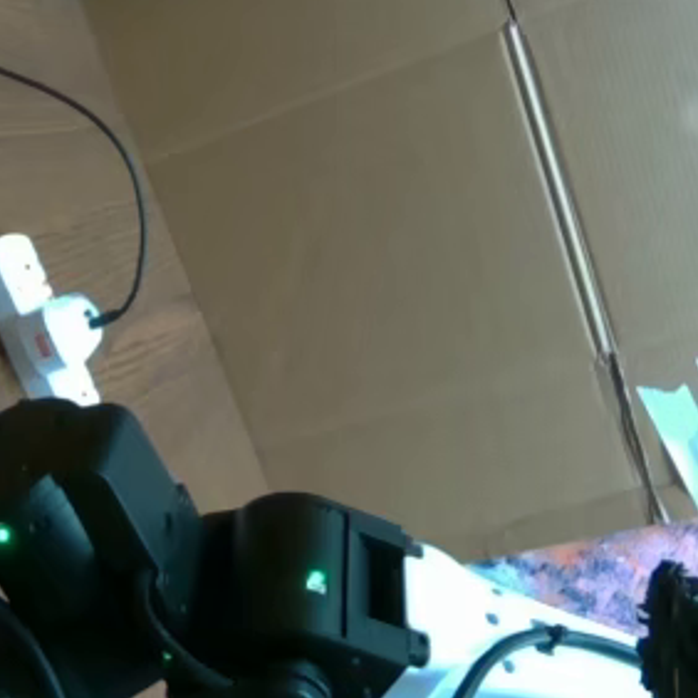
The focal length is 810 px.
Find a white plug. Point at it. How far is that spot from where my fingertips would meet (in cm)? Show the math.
Where the fingertips would meet: pixel (261, 608), depth ≈ 9.5 cm
White plug: pixel (50, 337), depth ≈ 56.4 cm
Forward = object depth - fingertip depth = 56.4 - 9.5 = 46.9 cm
Right of the fingertips ≈ -15.2 cm
Down from the fingertips ≈ -2.4 cm
Total distance = √(forward² + right² + down²) = √(46.9² + (-15.2)² + (-2.4)²) = 49.4 cm
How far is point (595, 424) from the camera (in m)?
0.924
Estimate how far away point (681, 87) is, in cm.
82.2
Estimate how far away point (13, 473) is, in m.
0.265
